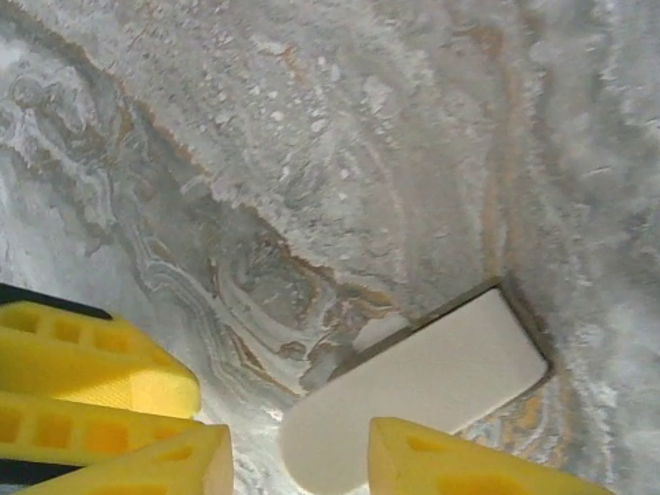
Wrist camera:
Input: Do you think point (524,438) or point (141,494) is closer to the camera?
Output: point (141,494)
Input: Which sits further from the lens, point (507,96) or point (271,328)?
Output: point (271,328)
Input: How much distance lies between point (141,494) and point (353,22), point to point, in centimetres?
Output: 14.4
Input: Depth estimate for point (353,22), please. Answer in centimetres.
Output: 16.5
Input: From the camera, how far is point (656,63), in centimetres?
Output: 13.2
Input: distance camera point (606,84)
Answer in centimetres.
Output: 13.7
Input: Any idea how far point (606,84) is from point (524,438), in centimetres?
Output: 9.4
